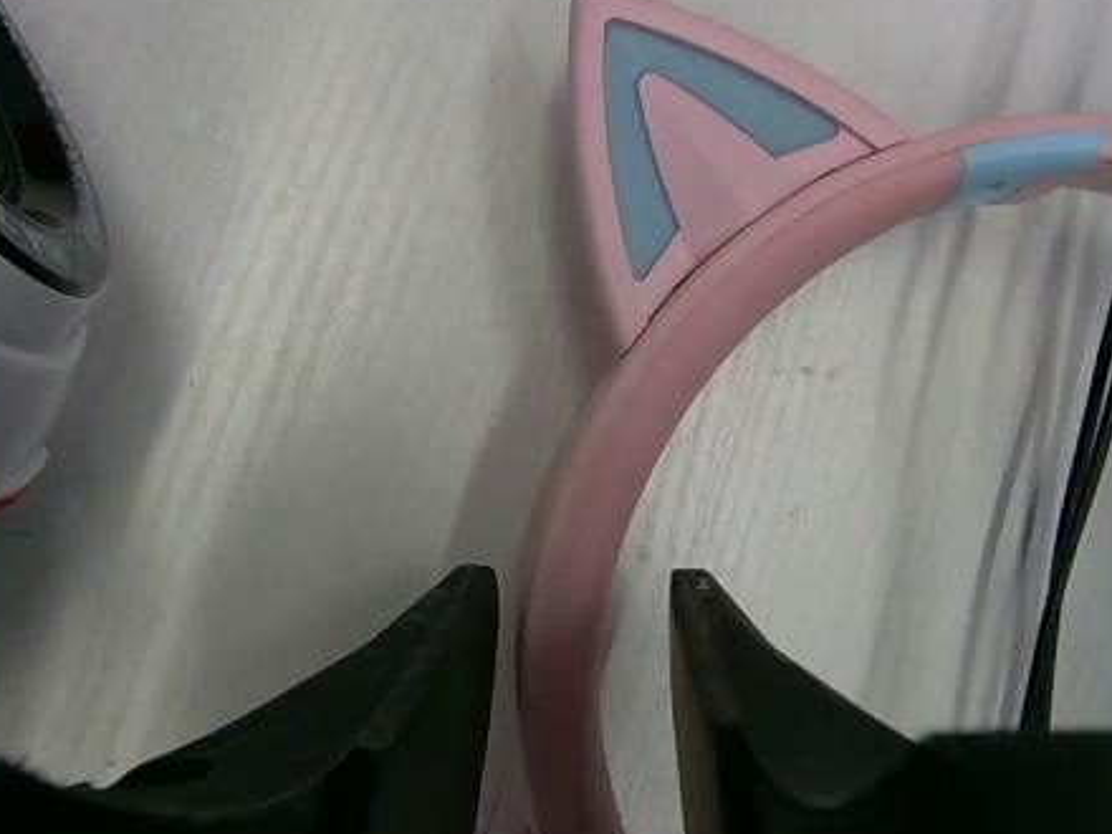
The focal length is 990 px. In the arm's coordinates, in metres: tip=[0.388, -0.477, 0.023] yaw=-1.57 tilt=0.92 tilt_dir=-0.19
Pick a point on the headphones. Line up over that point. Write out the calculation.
Headphones: pixel (739, 170)
Going straight down, the gripper lands at: (579, 589)
Offset right in the image ≈ 0.019 m
Offset up in the image ≈ 0.060 m
Image right, in the arm's axes = (cos(yaw), sin(yaw)) = (cos(-1.57), sin(-1.57)) = (0.001, -1.000)
Image up, in the arm's axes = (-sin(yaw), cos(yaw)) = (1.000, 0.001)
Move = offset right × image right + offset up × image up = 0.019 × (0.001, -1.000) + 0.060 × (1.000, 0.001) = (0.060, -0.019) m
Target = tip + move = (0.388, -0.477) + (0.060, -0.019) = (0.448, -0.496) m
Length of the move = √(0.060² + (-0.019)²) = 0.063 m
Already lined up (within 0.02 m)? 0.063 ≥ 0.02, so no
